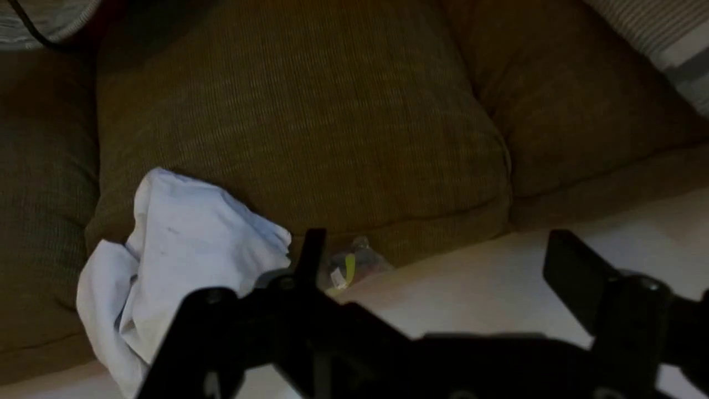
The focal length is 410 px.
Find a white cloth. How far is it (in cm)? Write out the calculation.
Position in the image: (203, 244)
Opposite edges: (86, 331), (238, 202)
Span in the image = √((238 − 86)² + (331 − 202)²) = 199 px
Actual span ≈ 21.7 cm
Depth = focal length × actual span ÷ span in the image = 410 × 21.7 ÷ 199 = 44.7 cm
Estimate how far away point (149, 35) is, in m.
0.546
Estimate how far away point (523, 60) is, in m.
0.534
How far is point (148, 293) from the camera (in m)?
0.387
